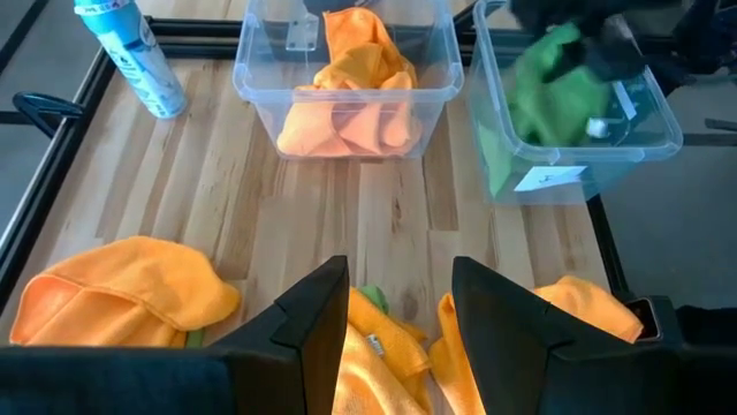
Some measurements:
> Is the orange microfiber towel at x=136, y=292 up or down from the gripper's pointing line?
Down.
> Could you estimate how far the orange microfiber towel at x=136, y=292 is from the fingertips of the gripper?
38.4 cm.
